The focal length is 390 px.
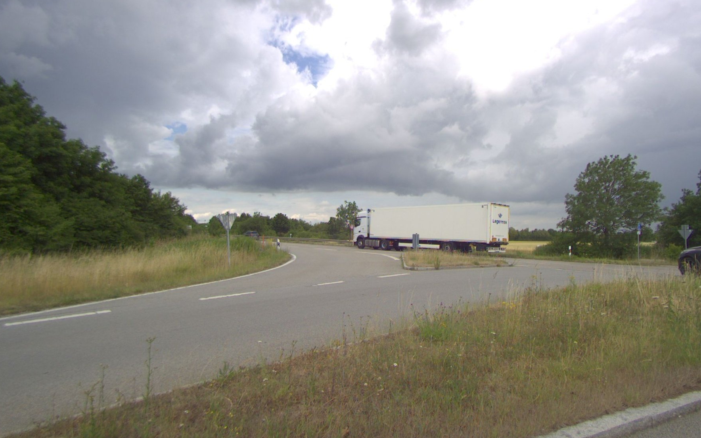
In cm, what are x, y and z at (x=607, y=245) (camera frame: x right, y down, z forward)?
(2208, 217, 3330)

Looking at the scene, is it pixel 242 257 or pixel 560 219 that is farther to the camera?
pixel 560 219

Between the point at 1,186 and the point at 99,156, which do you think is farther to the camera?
the point at 99,156

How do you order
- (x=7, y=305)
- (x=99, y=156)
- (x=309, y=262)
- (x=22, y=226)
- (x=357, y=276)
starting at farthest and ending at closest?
(x=99, y=156) → (x=22, y=226) → (x=309, y=262) → (x=357, y=276) → (x=7, y=305)

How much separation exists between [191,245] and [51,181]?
980 cm

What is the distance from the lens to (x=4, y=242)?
18.4 meters

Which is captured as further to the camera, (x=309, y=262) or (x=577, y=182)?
(x=577, y=182)

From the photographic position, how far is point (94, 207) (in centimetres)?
2403

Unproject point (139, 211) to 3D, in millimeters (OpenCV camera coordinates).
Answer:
(-18501, -628, 34393)

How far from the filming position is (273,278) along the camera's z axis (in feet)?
39.3

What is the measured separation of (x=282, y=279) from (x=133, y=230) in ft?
63.5

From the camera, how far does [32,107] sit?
77.1ft

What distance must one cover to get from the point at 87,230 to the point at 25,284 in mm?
14137

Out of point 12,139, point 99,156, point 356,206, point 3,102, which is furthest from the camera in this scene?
point 356,206

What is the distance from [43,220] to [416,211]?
84.3 feet

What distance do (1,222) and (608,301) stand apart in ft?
78.4

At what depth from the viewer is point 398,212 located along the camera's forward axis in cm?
3593

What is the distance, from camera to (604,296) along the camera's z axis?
7.64 m

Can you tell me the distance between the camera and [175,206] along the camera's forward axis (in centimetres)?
3960

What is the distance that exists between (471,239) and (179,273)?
864 inches

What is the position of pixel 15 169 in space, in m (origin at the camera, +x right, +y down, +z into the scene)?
(-17.14, -2.41, 20.14)

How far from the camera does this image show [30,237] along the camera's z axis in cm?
1948

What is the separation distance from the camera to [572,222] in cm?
3374
